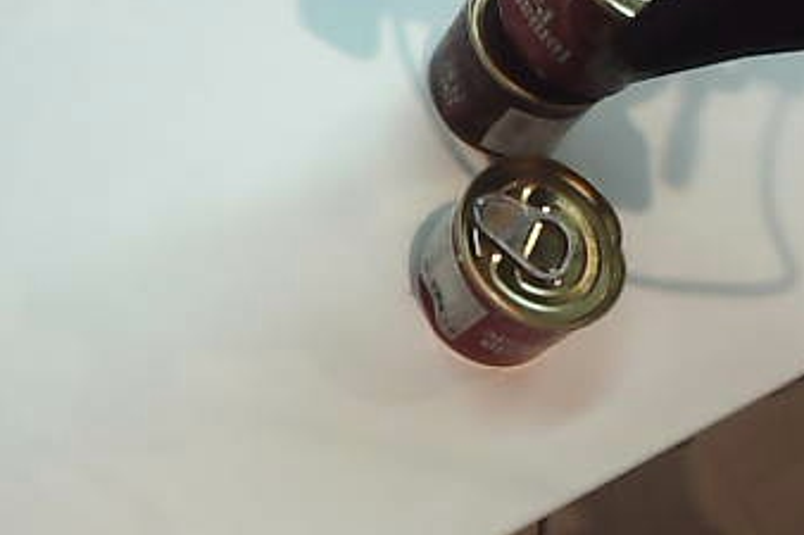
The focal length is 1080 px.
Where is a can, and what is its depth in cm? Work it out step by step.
Pixel: (522, 260)
Edge pixels: (445, 340), (596, 189)
Size in pixels = √((596 − 445)² + (340 − 189)²) = 214 px
Real size ≈ 6.3 cm
Distance from the camera = focal length × real size ÷ size in pixels = 1080 × 6.3 ÷ 214 = 31.8 cm
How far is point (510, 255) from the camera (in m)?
0.30
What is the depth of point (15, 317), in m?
0.28
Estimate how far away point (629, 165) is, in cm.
37.6
